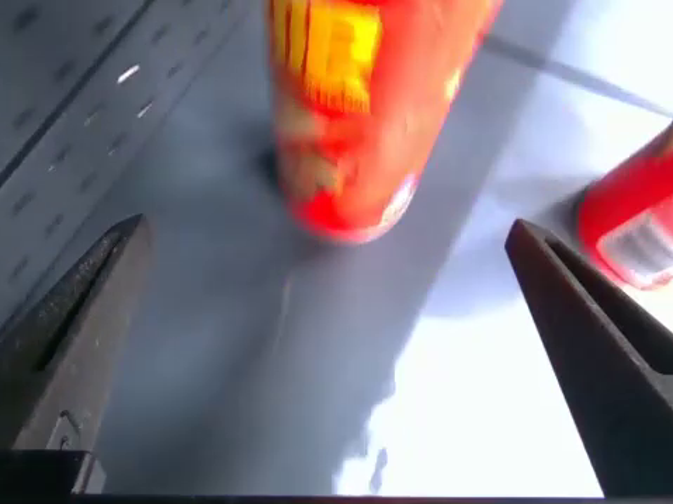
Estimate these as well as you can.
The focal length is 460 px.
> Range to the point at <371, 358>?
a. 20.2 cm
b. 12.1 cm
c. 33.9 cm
a. 20.2 cm
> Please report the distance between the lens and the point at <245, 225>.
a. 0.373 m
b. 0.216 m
b. 0.216 m
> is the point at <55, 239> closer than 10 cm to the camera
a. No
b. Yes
a. No
